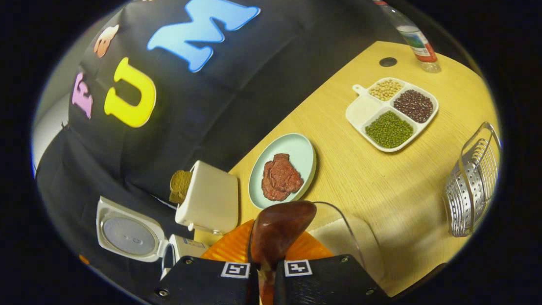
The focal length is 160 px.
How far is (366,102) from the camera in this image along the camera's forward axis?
267mm

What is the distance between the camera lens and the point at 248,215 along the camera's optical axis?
1.256 ft

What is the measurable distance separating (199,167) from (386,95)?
0.513m

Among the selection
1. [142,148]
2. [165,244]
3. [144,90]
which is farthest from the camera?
[142,148]

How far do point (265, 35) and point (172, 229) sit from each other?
45.04 inches

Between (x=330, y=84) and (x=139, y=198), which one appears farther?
(x=139, y=198)

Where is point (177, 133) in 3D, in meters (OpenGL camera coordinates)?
(-0.358, 0.085, -0.524)

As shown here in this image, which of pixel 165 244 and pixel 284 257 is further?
pixel 165 244

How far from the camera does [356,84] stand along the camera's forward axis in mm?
311

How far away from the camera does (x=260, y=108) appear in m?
0.502

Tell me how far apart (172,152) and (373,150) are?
26.84 inches

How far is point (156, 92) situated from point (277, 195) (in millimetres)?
558

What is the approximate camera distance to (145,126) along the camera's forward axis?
0.476m

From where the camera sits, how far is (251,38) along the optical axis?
34.3cm

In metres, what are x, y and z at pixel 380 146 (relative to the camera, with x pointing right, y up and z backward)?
(0.176, 0.011, -0.206)

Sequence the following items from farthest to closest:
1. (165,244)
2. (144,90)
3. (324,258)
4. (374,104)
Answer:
(144,90)
(165,244)
(374,104)
(324,258)

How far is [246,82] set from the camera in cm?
43.9

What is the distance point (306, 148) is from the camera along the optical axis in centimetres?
34.5

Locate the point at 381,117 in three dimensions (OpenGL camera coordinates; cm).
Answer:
(20.1, 7.2, -22.5)

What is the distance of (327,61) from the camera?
0.395 meters

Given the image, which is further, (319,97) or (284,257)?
(319,97)

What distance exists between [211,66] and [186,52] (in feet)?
0.378

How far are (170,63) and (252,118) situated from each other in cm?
37.7
